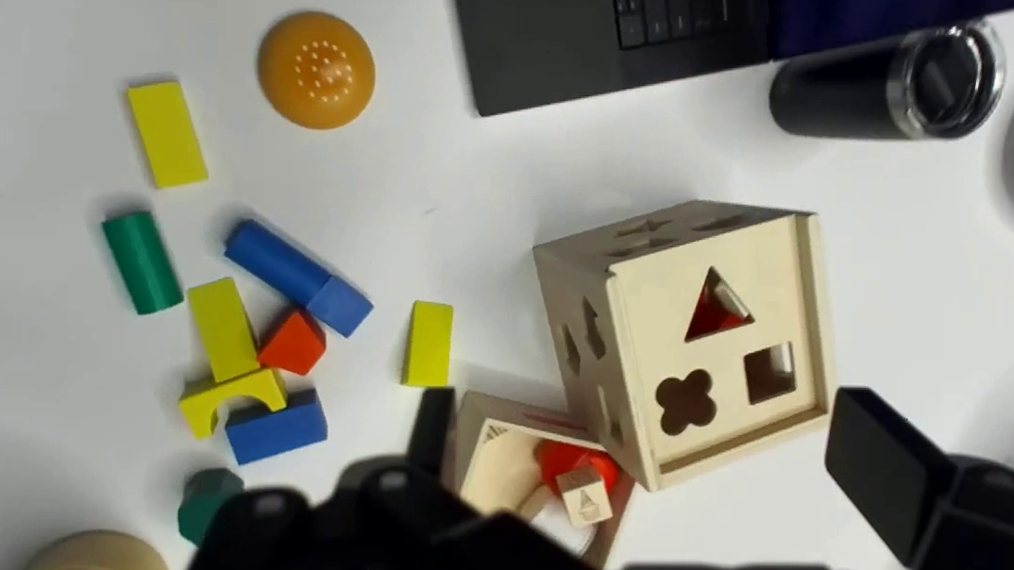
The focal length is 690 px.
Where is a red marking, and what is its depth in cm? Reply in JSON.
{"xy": [552, 420], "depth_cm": 52.2}
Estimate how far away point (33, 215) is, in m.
0.418
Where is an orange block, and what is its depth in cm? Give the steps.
Location: (295, 343)
Endpoints: (275, 368), (315, 319)
Size in pixels = √((315 - 275)² + (368 - 319)²) = 63 px
Real size ≈ 4.1 cm
Distance from the camera = focal length × real size / size in pixels = 690 × 4.1 / 63 = 44.9 cm
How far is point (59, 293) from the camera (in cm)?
43.3
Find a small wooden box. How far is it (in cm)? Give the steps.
Location: (728, 356)
Endpoints: (560, 375), (825, 307)
Size in pixels = √((825 - 560)² + (375 - 307)²) = 274 px
Real size ≈ 18.9 cm
Distance from the camera = focal length × real size / size in pixels = 690 × 18.9 / 274 = 47.6 cm
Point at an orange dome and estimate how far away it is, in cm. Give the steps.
Location: (316, 69)
Endpoints: (258, 70), (375, 70)
Size in pixels = 375 - 258 = 117 px
Real size ≈ 7.0 cm
Distance from the camera = focal length × real size / size in pixels = 690 × 7.0 / 117 = 41.3 cm
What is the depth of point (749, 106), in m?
0.540
